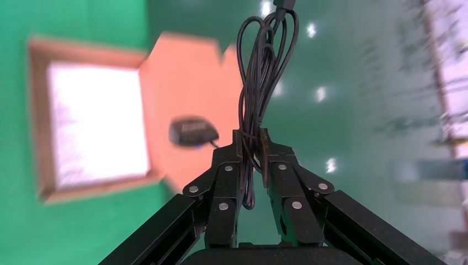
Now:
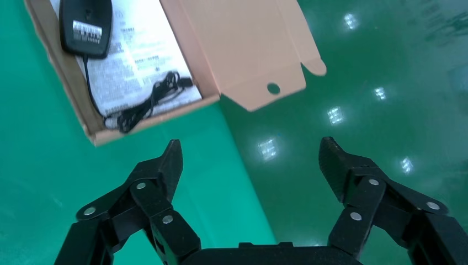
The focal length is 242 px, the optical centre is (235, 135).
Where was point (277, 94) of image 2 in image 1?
hidden
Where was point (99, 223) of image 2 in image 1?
on the gripper
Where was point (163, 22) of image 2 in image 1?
[136, 107]
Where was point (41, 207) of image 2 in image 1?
out of view
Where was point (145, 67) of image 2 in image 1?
[110, 142]
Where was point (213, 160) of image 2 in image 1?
hidden
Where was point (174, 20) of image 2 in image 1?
[146, 108]
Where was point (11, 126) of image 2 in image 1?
out of view
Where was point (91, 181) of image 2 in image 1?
[29, 237]
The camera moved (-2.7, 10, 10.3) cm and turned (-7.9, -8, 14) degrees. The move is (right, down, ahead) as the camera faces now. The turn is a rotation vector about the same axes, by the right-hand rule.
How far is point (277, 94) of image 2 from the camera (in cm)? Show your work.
Match in image 1: hidden, so can't triangulate
Estimated depth: about 40.7 cm
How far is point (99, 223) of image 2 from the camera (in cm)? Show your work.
Match in image 1: it moves with the camera, so can't triangulate
Estimated depth: about 8.6 cm
